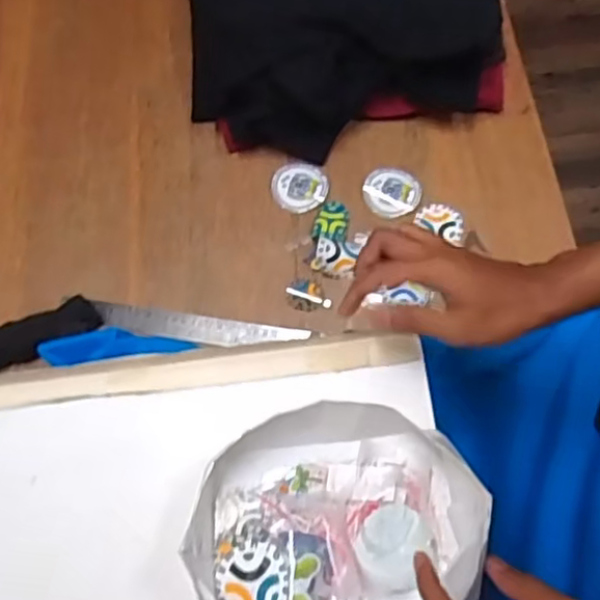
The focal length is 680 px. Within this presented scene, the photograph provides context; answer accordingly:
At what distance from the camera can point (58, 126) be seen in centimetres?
82.9

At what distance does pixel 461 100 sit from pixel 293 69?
0.199m

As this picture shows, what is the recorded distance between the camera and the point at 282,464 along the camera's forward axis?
514 millimetres

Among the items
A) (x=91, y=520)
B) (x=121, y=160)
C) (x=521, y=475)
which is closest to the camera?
(x=91, y=520)

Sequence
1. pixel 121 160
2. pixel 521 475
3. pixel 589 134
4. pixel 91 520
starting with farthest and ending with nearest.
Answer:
pixel 589 134 → pixel 121 160 → pixel 521 475 → pixel 91 520

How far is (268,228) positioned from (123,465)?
0.320 metres

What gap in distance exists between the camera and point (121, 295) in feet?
2.469

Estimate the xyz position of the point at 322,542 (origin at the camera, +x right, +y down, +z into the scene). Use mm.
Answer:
(17, 168, 487)

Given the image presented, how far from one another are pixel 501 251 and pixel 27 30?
2.201 ft

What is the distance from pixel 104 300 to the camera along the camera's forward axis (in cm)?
75.2

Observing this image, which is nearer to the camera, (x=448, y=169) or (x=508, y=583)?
(x=508, y=583)

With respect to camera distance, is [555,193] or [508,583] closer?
[508,583]

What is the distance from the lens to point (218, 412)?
54.0 centimetres

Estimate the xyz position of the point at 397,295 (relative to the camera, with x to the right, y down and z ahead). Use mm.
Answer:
(73, -4, 504)

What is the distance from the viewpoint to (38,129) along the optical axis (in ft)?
2.722

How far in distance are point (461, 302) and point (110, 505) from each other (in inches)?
11.91

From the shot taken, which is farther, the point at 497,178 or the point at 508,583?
the point at 497,178

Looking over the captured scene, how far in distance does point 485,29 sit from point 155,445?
540 millimetres

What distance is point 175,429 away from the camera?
0.541 meters

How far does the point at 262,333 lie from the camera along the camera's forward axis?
72.4 centimetres

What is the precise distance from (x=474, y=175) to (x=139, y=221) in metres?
0.384

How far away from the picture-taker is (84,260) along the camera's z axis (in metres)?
0.766

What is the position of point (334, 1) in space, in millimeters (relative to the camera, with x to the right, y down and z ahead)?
(39, -329, 728)
